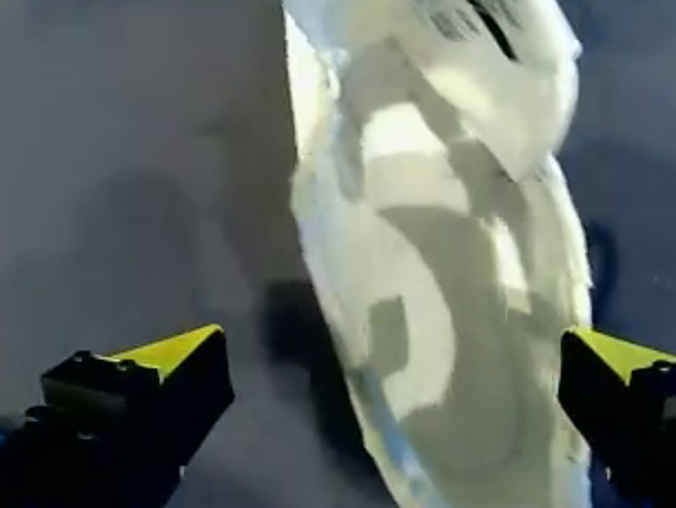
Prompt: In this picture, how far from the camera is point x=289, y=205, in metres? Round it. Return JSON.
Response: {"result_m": 0.23}

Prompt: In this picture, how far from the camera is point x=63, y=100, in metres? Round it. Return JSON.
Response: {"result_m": 0.25}

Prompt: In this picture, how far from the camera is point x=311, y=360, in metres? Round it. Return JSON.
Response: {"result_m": 0.22}

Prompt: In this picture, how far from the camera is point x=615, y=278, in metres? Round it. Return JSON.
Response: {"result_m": 0.20}

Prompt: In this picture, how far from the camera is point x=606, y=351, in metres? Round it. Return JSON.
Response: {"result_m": 0.08}

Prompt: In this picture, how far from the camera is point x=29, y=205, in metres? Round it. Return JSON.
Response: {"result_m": 0.25}

